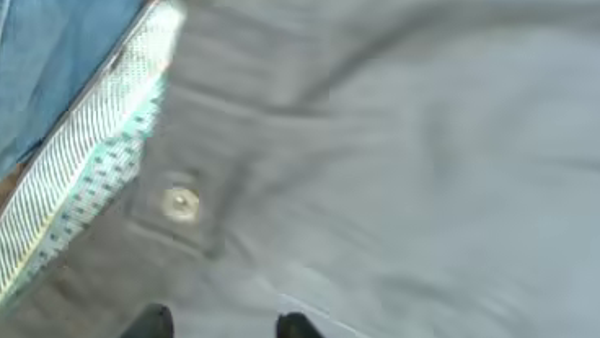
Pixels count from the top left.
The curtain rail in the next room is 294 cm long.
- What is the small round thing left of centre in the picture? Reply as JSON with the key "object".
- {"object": "button"}
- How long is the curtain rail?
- 294 cm
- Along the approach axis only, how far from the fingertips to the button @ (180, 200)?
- 13.3 cm.
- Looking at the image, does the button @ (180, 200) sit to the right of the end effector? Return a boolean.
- False
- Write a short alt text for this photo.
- A blurry close-up of wrinkled grey fabric, with patterned and blue material at the upper left and two dark gripper tips at the bottom edge.
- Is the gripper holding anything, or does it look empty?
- The gripper doesn't appear to be holding anything, though its two dark tips are just above the grey fabric or resting on it.
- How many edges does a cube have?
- A cube has 12 edges.
